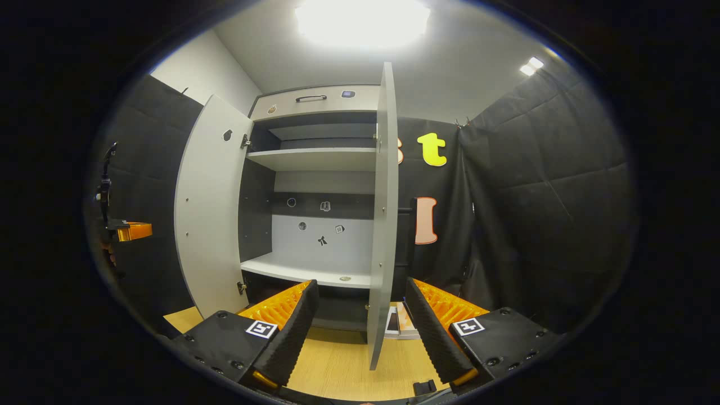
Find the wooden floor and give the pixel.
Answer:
[337,365]

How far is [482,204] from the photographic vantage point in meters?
0.490

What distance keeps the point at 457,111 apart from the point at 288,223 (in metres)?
1.013

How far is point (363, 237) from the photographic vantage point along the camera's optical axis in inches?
20.34

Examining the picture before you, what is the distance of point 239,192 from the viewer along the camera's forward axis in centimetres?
40.1

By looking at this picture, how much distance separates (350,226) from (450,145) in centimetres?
51.9

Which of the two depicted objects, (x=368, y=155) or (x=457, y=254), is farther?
(x=457, y=254)

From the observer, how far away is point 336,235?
524 millimetres

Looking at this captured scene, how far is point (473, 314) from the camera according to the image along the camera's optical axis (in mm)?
74

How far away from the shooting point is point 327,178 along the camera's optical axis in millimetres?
532

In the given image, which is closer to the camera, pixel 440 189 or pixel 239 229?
pixel 239 229

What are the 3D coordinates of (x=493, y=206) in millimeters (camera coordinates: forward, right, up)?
(440, 397, 2)

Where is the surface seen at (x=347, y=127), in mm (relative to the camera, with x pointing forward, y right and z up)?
(453, -37, 245)

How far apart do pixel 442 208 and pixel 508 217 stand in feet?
0.802

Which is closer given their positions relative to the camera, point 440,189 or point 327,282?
point 327,282

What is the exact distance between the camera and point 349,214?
523 millimetres

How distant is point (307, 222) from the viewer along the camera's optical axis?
1.748 feet

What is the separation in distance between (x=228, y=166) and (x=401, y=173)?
0.539 m
